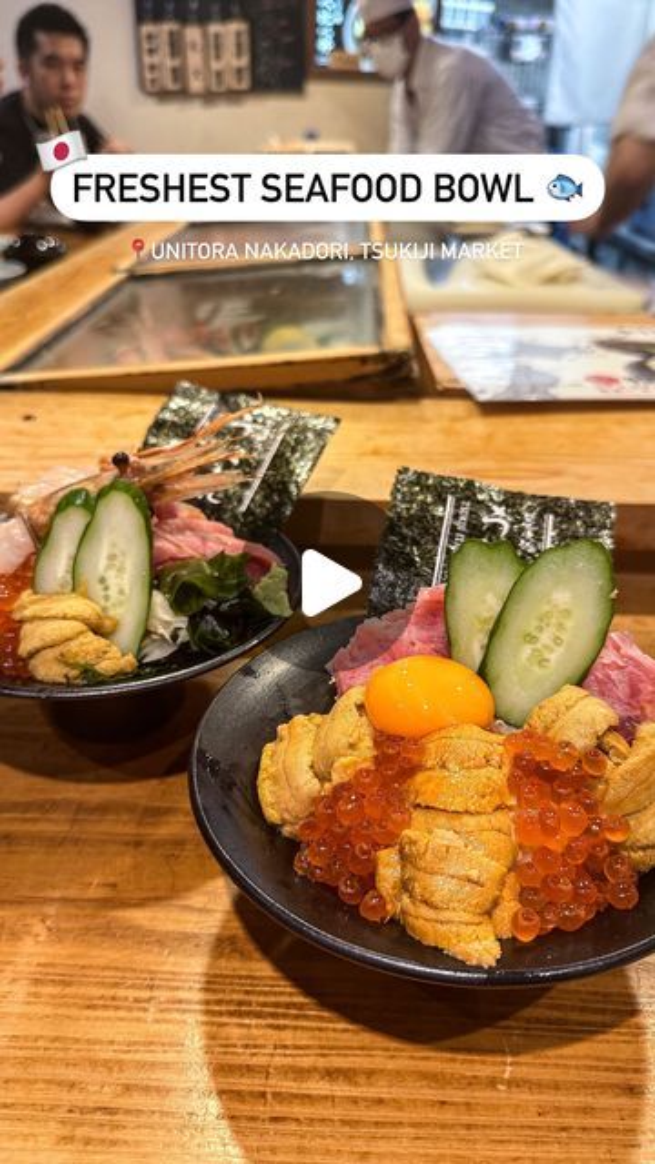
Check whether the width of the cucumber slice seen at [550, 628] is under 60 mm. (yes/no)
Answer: Yes.
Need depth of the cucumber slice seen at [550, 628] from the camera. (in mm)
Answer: 371 mm.
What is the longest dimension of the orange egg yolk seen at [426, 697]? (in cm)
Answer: 3.9 cm.
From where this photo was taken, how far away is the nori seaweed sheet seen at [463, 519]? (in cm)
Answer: 45.5 cm.
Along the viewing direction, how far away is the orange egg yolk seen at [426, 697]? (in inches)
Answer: 14.0 in.
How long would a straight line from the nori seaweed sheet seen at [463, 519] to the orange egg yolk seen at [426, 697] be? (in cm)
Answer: 11.9 cm.
